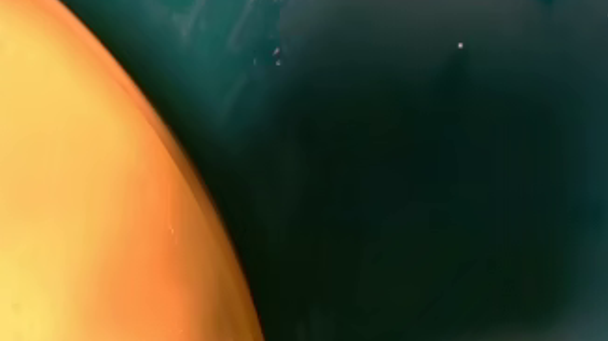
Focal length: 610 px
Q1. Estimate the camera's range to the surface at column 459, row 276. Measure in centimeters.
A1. 10.2

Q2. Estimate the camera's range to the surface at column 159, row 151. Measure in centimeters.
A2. 10.4

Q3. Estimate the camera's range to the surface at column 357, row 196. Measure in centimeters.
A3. 10.3

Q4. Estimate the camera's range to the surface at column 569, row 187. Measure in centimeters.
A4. 9.7

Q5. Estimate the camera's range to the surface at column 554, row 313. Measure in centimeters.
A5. 10.0

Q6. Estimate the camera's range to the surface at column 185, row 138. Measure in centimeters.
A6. 10.6

